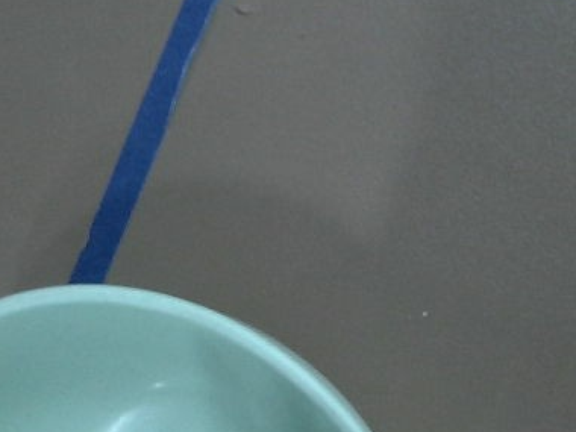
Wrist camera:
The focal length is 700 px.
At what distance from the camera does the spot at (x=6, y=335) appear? Roughly 158 millimeters
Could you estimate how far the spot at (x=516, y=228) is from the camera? Roughly 170 millimeters
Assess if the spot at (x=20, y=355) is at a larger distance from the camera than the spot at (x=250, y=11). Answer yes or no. No
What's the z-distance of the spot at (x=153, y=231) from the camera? Roughly 194 millimeters
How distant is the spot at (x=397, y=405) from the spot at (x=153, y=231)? Roughly 81 millimeters
